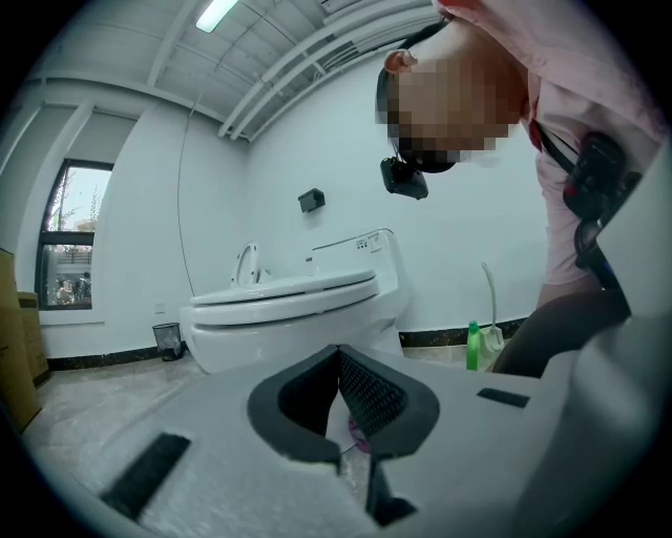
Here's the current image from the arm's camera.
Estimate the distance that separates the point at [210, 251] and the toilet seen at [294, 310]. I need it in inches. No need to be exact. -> 66 inches.
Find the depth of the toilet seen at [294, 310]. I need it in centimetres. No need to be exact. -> 20 centimetres.
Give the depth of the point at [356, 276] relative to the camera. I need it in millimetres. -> 291 millimetres.
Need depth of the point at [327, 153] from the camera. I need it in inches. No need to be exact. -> 44 inches.
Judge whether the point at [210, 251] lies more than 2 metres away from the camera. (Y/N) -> N.
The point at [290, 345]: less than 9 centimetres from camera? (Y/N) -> N.
